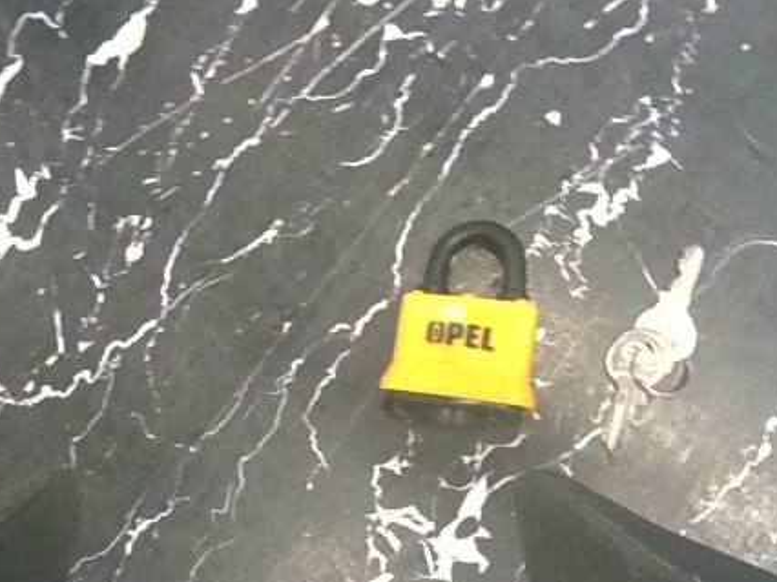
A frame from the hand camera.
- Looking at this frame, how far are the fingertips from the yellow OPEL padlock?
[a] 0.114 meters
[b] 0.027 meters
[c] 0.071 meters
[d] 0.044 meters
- a
